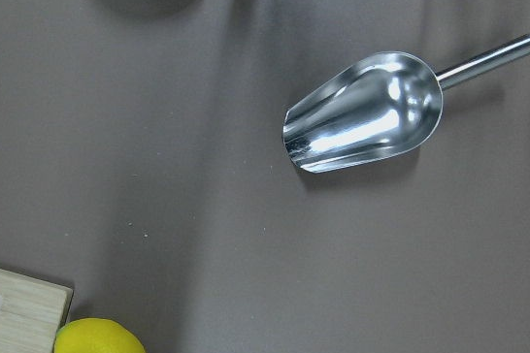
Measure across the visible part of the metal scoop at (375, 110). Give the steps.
Actual size ≈ 23.7 cm
Edge pixels: (288, 154), (526, 35)
Apparent size = √((526 − 288)² + (154 − 35)²) = 266 px
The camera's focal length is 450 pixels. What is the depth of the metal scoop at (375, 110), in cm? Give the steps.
Distance from the camera = focal length × actual size / apparent size = 450 × 23.7 / 266 = 40.1 cm
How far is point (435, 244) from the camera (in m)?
0.441
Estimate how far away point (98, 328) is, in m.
0.396
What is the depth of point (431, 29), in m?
0.461
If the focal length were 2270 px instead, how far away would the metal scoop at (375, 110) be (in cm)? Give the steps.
Distance from the camera = focal length × actual size / apparent size = 2270 × 23.7 / 266 = 202.3 cm
